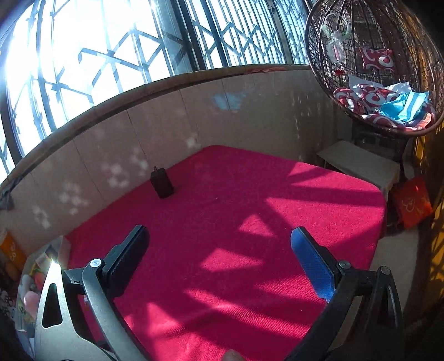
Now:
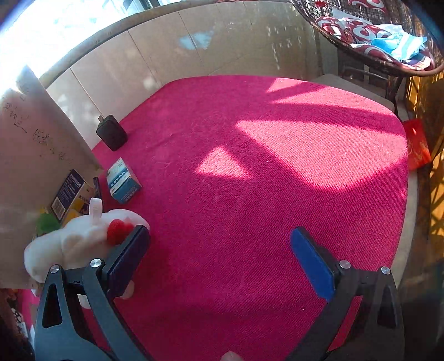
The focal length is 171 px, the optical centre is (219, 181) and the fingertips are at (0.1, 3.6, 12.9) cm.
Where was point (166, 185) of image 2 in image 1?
[213, 238]
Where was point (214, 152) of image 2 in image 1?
[250, 218]
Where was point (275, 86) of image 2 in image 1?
[295, 170]
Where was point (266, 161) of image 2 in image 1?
[285, 228]
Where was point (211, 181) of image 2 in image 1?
[248, 237]
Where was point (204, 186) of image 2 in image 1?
[244, 240]
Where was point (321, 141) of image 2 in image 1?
[320, 216]
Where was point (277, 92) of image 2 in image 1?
[295, 176]
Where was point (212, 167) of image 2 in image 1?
[249, 228]
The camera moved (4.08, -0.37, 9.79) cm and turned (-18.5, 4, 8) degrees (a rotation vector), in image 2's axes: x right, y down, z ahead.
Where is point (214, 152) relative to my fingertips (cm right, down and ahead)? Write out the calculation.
Match in image 1: (250, 218)
Lens distortion: too large to triangulate
Estimated depth: about 19.7 cm
Right of the camera = (x - centre x) * depth / focal length = (214 - 219) * 19.7 / 171 = -0.6 cm
Down from the camera = (y - centre y) * depth / focal length = (152 - 181) * 19.7 / 171 = -3.3 cm
Offset = (right, down, depth) - fingertips = (-0.6, -3.3, 19.7) - (0.1, 3.6, 12.9) = (-0.7, -6.9, 6.8) cm
Would the fingertips close on that exact spot? no
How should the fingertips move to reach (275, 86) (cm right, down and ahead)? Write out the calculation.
Match in image 1: (295, 170)
Lens distortion: too large to triangulate
Estimated depth: about 24.1 cm
Right of the camera: about 9.3 cm
Down from the camera: about -15.7 cm
Offset = (right, down, depth) - fingertips = (9.3, -15.7, 24.1) - (0.1, 3.6, 12.9) = (9.2, -19.3, 11.2) cm
Would the fingertips close on that exact spot? no
